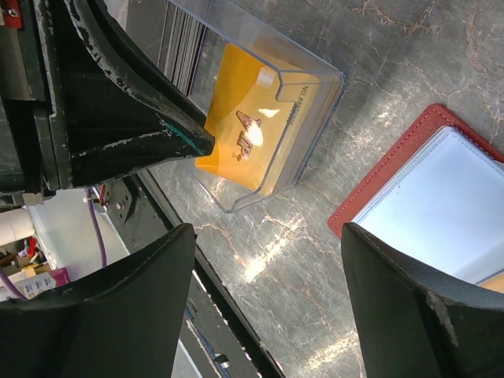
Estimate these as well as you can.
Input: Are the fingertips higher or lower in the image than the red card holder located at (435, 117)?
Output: Lower.
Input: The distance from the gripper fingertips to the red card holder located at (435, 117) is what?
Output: About 10.5 cm.
